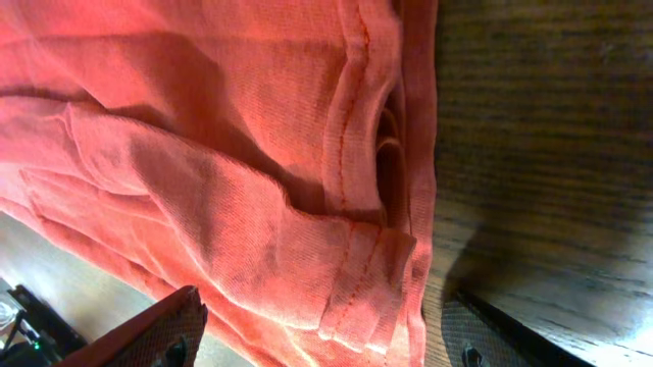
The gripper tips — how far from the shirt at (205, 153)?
0.057 m
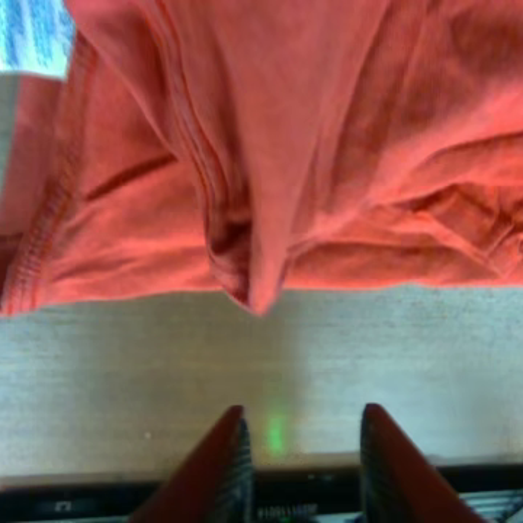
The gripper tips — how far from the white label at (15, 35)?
0.123 m
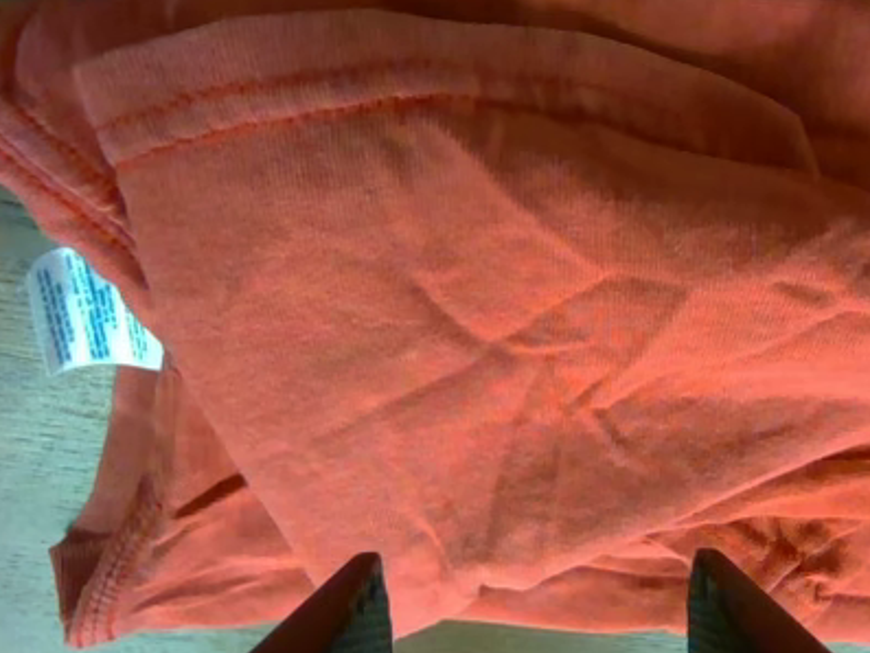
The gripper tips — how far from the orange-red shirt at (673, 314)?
0.050 m
